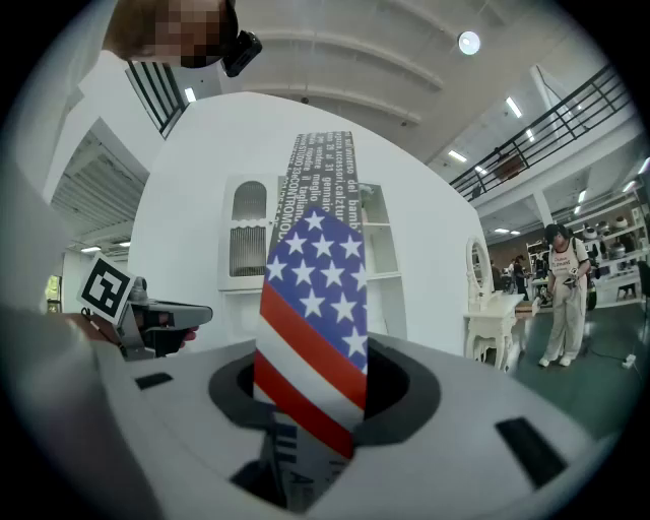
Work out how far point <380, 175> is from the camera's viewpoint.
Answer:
It's roughly 128.6cm from the lens.
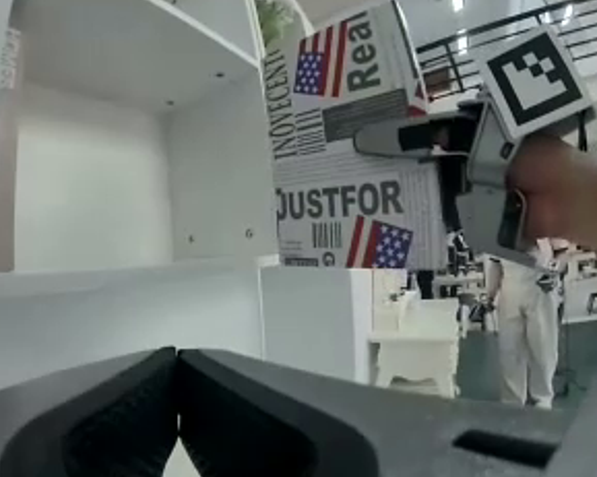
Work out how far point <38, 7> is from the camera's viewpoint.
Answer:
It's roughly 20.5cm from the lens.
